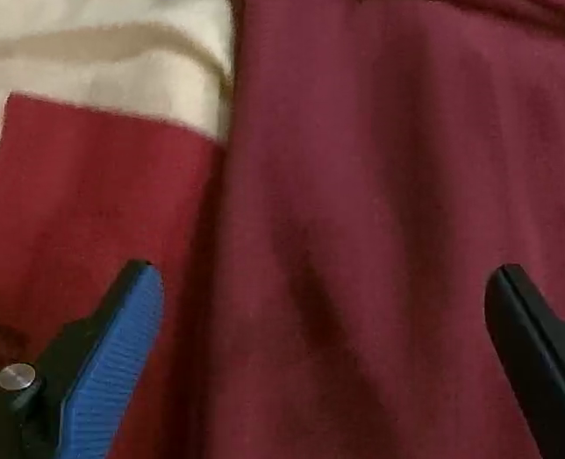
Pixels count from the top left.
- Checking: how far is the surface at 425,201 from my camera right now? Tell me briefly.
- The surface at 425,201 is at a depth of 167 mm.
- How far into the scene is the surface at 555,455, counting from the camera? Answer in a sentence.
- The photo places the surface at 555,455 at a depth of 71 mm.
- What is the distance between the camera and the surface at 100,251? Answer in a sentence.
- The photo places the surface at 100,251 at a depth of 163 mm.
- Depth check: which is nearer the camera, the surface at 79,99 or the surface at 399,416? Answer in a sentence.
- Out of the surface at 79,99 and the surface at 399,416, closest to the camera is the surface at 399,416.
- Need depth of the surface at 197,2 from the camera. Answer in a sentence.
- Measured from the camera, the surface at 197,2 is 197 mm away.
